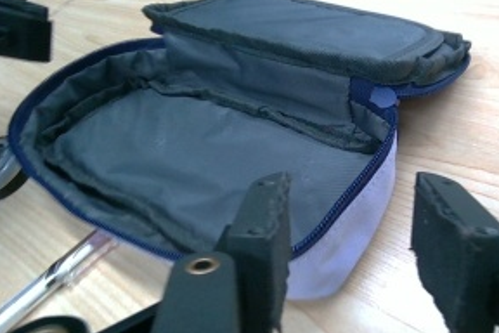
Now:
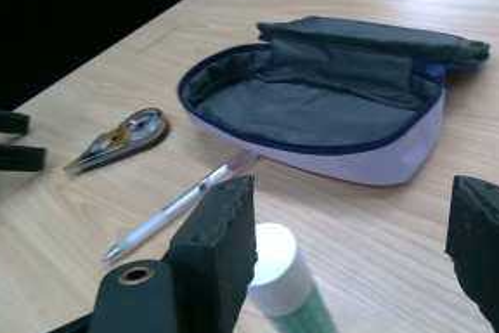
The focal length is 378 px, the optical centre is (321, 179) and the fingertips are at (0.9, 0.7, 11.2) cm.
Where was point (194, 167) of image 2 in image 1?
[56, 233]
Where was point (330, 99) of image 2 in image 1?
[242, 129]
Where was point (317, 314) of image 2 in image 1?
out of view
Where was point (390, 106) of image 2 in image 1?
[324, 144]
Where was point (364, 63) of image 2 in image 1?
[285, 78]
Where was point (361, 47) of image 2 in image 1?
[277, 55]
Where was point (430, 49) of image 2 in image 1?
[374, 67]
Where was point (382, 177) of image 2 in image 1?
[298, 293]
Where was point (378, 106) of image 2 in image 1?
[307, 144]
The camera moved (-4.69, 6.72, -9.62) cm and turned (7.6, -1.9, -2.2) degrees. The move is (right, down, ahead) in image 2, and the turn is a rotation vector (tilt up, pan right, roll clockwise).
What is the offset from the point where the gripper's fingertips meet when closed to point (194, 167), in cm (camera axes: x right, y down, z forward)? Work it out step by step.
Same point in image 1: (56, 233)
Lens distortion: small
With the camera's turn undone = (56, 233) rotated by (-7.6, 1.9, 2.2) degrees = (65, 273)
Disparity in x = 65 − 194 = -129 px
Pixels from centre = 65 − 321 = -256 px
Depth = (focal length × move right − pixels from centre × move ahead) / disparity = (378 × (-4.69) − (-256) × (-9.62)) / (-129) = (-1772.82 − 2462.72) / (-129) = -4235.54 / (-129) = 32.8 cm
Right of the camera = (x − centre x) × depth / focal length = (194 − 321) × 32.8 / 378 = -11.0 cm
Down from the camera = (y − centre y) × depth / focal length = (167 − 179) × 32.8 / 378 = -1.0 cm
From the fingertips = (right, down, depth) − fingertips = (-11.0, -1.0, 32.8) − (0.9, 0.7, 11.2) = (-11.9, -1.7, 21.6) cm
Would the fingertips close on that exact spot? no
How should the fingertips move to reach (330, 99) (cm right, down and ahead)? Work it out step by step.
Same point in image 1: (242, 129)
Lens distortion: small
With the camera's turn undone = (242, 129) rotated by (-7.6, 1.9, 2.2) degrees = (257, 177)
Disparity in y = 177 − 99 = 78 px
Pixels from centre = 177 − 179 = -2 px
Depth = (focal length × move down − pixels from centre × move ahead) / disparity = (378 × 6.72 − (-2) × (-9.62)) / 78 = (2540.16 − 19.24) / 78 = 2520.92 / 78 = 32.3 cm
Right of the camera = (x − centre x) × depth / focal length = (330 − 321) × 32.3 / 378 = 0.8 cm
Down from the camera = (y − centre y) × depth / focal length = (99 − 179) × 32.3 / 378 = -6.8 cm
From the fingertips = (right, down, depth) − fingertips = (0.8, -6.8, 32.3) − (0.9, 0.7, 11.2) = (-0.1, -7.5, 21.1) cm
Would the fingertips close on that exact spot? no
